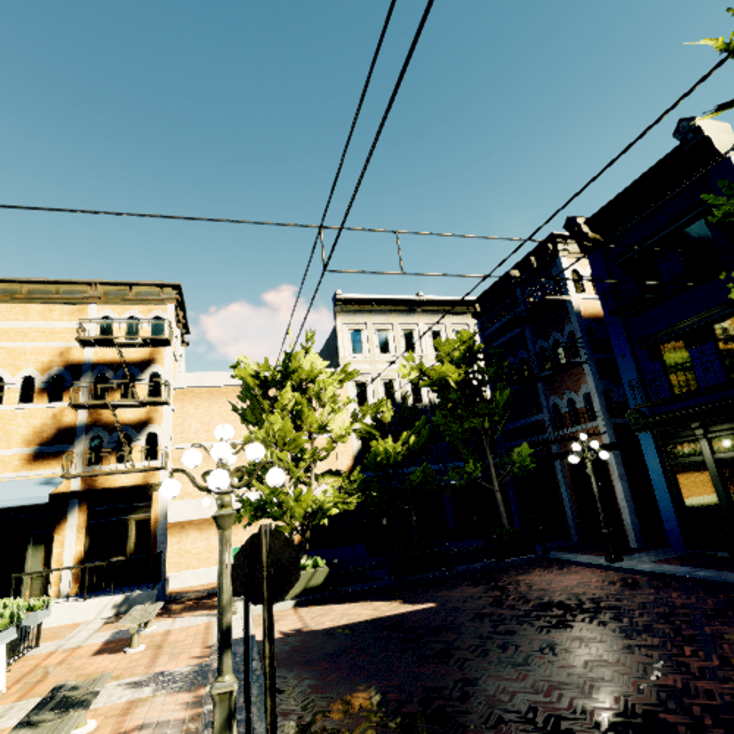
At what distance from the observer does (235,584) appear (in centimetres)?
398

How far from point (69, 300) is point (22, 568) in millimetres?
10297

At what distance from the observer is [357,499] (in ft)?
50.9

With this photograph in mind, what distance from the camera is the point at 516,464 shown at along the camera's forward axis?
58.1 ft

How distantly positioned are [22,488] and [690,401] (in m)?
22.0

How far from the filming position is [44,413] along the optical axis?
18.7 metres

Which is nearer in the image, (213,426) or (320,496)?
(320,496)

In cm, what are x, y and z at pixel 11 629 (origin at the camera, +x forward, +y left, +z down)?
(1023, 716, 523)

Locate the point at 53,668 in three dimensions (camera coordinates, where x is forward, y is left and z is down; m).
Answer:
(10.56, 6.48, 6.20)

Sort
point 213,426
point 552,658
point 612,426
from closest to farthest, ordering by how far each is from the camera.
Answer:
point 552,658 → point 612,426 → point 213,426

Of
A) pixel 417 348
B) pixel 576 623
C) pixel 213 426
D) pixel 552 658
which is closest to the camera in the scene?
pixel 552 658

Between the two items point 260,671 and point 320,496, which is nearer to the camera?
point 260,671

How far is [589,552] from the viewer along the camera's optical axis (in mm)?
16098

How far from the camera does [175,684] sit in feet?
27.8

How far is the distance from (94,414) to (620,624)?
1869 cm

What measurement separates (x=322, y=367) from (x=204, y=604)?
829 cm

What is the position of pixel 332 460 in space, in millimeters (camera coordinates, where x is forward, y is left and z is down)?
(23551, 1638, 4471)

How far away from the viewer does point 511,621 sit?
394 inches

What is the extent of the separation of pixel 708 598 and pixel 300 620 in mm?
9218

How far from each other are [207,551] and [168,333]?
9.48 metres

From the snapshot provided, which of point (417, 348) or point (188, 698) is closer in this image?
point (188, 698)

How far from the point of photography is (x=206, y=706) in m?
7.34

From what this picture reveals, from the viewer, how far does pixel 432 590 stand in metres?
13.9
